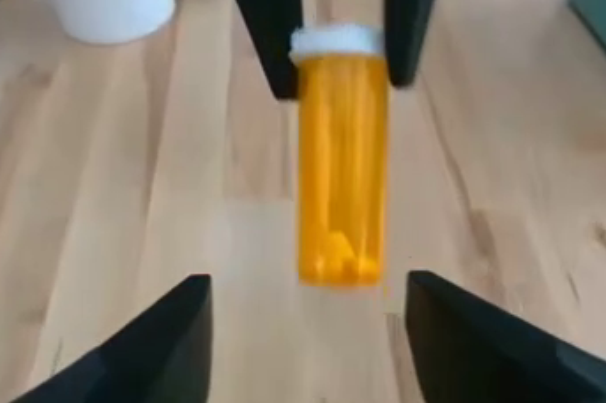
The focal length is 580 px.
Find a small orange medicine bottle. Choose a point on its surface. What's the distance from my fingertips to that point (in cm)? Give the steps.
Where the fingertips would meet: pixel (322, 300), depth ≈ 10.9 cm
Small orange medicine bottle: pixel (334, 50), depth ≈ 13.3 cm
Forward = object depth - fingertip depth = 13.3 - 10.9 = 2.4 cm
Right of the fingertips ≈ 0.5 cm
Down from the fingertips ≈ -5.4 cm
Straight-line distance = sqrt(forward^2 + right^2 + down^2) = sqrt(2.4^2 + 0.5^2 + (-5.4)^2) = 5.9 cm
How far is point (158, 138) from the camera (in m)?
0.381
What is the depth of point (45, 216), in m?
0.342
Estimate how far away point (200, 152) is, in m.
0.371
